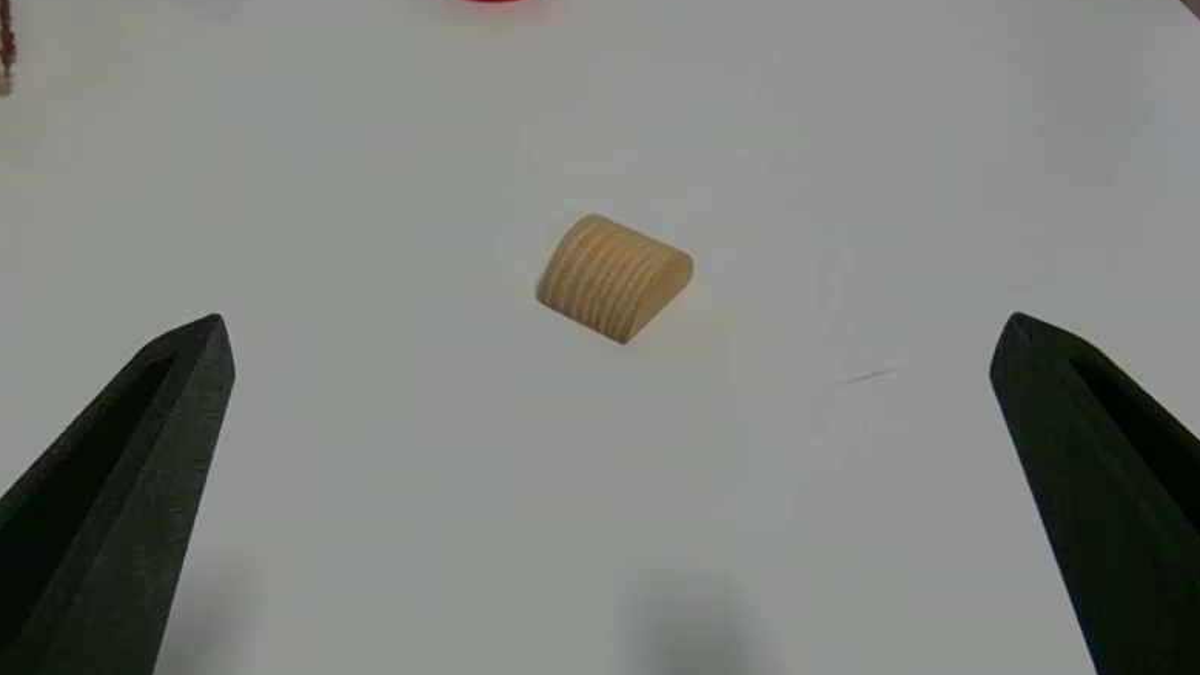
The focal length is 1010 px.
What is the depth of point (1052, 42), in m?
0.441
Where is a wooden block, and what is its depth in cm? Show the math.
Position in the image: (620, 273)
Opposite edges: (556, 249), (666, 304)
Span in pixels = sqrt((666 - 556)^2 + (304 - 249)^2) = 123 px
True span ≈ 3.4 cm
Depth = focal length * true span / span in pixels = 1010 * 3.4 / 123 = 27.9 cm
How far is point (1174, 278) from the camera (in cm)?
31.2
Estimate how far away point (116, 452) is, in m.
0.101
